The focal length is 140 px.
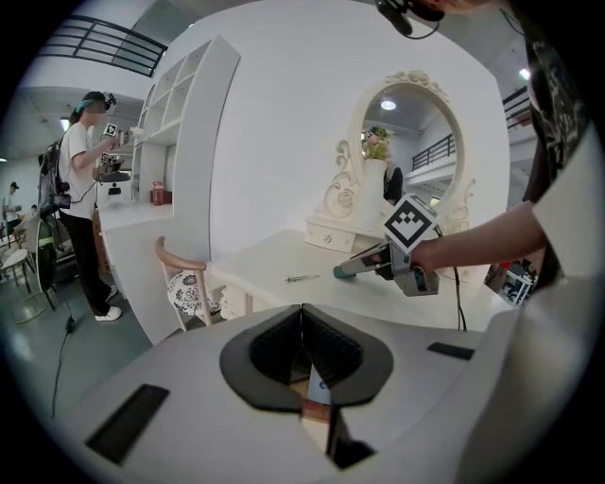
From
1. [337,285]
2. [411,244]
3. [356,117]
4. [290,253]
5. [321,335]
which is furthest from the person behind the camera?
[356,117]

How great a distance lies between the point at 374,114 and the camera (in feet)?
1.45

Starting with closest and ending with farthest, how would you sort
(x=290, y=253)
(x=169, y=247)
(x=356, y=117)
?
(x=290, y=253) → (x=356, y=117) → (x=169, y=247)

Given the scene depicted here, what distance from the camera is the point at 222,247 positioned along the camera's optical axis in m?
0.86

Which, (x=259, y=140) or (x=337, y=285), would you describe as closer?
(x=337, y=285)

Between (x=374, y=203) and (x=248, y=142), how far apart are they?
68.9 cm

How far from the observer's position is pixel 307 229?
508mm

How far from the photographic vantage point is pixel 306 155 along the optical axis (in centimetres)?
57.1

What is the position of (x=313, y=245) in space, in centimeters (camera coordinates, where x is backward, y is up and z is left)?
(-50.7, -2.4, -4.3)

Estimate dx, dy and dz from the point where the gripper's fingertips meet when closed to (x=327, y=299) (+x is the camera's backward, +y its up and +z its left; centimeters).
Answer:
(-13.4, -5.6, -3.9)

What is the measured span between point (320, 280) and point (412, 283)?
0.18 meters

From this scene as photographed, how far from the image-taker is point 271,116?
57.3 centimetres

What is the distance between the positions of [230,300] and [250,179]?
604 mm

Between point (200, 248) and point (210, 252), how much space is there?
0.10 metres

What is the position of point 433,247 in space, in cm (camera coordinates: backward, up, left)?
(-17.9, -1.4, -21.1)

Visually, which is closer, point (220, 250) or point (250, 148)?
point (250, 148)

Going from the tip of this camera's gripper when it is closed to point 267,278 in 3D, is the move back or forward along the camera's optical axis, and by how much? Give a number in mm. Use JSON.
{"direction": "forward", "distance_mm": 163}

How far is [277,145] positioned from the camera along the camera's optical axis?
602 millimetres

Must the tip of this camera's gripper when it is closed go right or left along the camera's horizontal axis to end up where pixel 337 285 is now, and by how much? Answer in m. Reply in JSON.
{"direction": "right", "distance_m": 0.070}

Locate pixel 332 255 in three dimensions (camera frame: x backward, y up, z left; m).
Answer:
(-0.445, -0.055, -0.099)

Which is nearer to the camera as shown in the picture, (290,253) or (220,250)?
(290,253)

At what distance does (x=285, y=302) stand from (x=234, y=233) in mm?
693

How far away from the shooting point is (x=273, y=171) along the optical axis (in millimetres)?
638

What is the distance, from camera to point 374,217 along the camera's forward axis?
0.46m

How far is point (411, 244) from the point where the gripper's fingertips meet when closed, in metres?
0.17

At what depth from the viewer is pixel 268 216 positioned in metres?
0.70

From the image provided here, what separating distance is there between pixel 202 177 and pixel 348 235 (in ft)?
2.83
